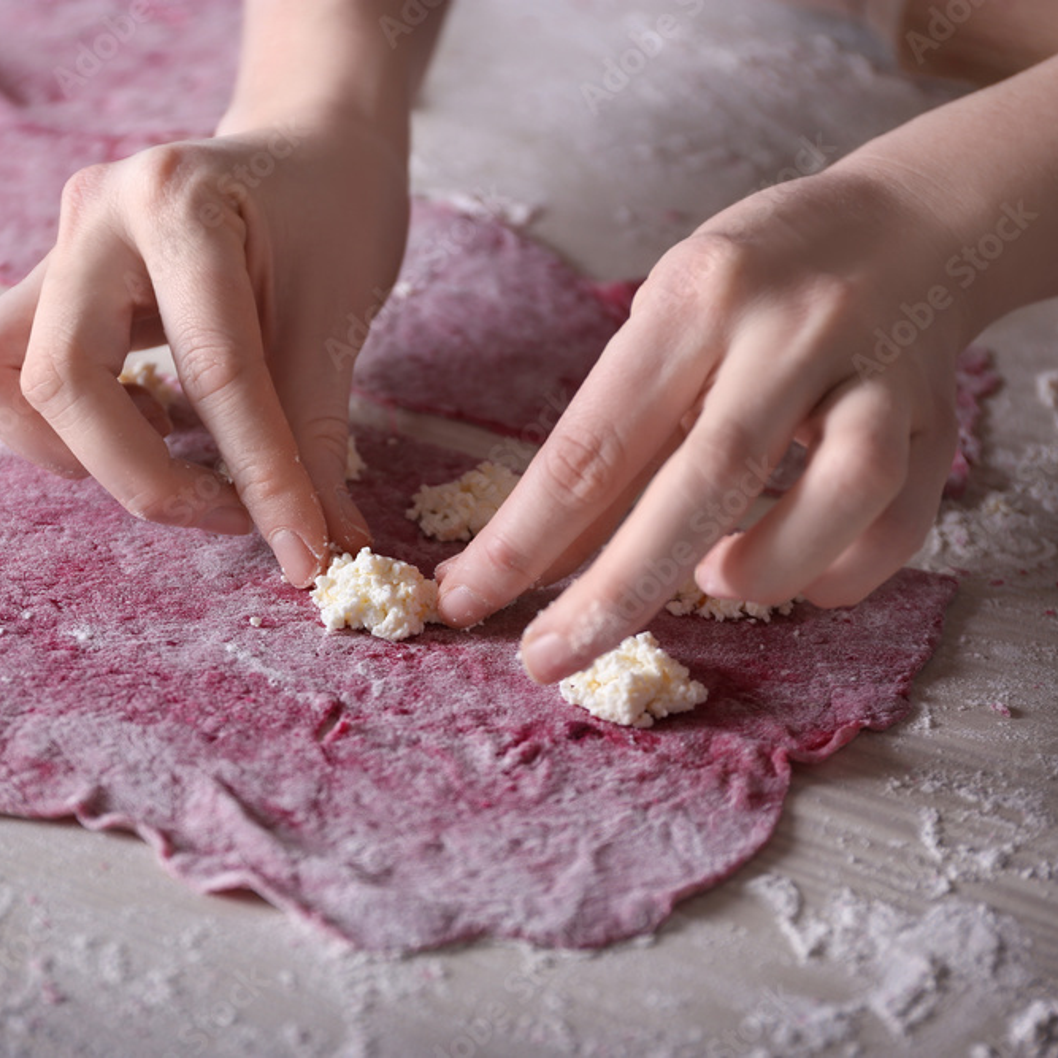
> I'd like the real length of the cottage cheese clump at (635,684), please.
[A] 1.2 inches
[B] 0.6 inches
A
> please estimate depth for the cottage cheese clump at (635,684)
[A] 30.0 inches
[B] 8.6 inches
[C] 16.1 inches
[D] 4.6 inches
C
